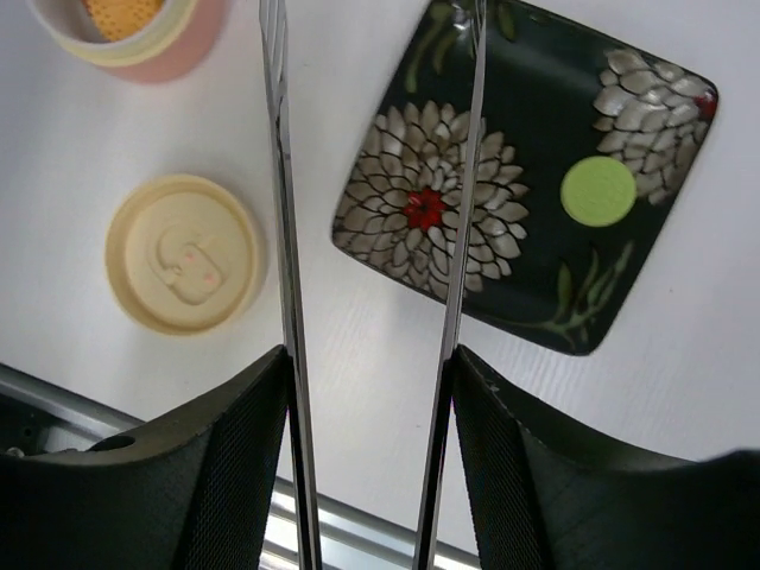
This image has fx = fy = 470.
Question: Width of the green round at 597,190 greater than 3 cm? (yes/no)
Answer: yes

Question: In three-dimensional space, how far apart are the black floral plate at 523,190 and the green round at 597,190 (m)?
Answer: 0.046 m

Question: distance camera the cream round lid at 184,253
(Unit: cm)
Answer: 34.1 cm

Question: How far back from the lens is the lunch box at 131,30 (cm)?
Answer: 29.8 cm

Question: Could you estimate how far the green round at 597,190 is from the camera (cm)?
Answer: 29.8 cm

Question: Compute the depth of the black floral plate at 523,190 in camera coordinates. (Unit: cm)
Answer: 31.2 cm

